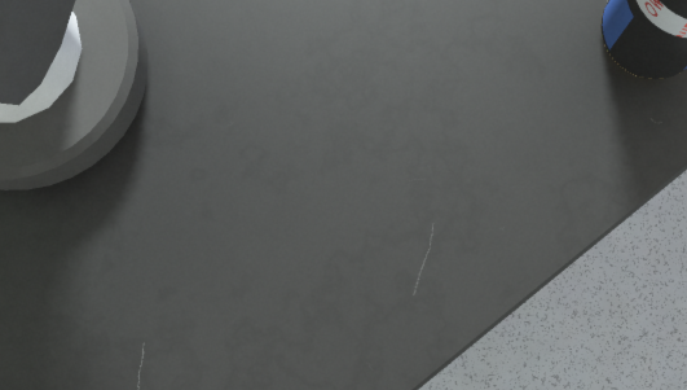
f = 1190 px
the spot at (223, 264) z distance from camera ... 57.9 cm
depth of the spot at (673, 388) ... 126.2 cm
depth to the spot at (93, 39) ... 56.2 cm
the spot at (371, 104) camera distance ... 59.2 cm
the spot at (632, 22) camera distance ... 54.1 cm
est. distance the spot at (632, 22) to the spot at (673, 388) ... 80.7 cm
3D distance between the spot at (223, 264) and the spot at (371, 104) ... 10.7 cm
